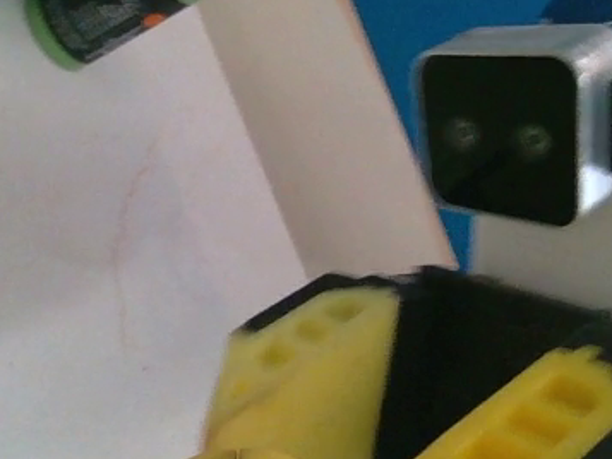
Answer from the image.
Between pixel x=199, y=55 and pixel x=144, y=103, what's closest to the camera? Pixel x=144, y=103.
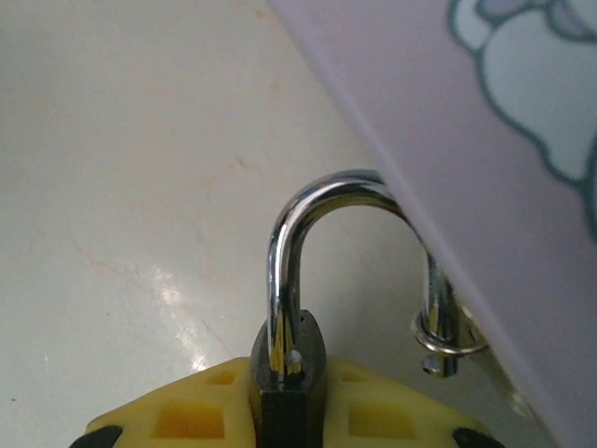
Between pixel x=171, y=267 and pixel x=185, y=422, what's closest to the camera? Pixel x=185, y=422.
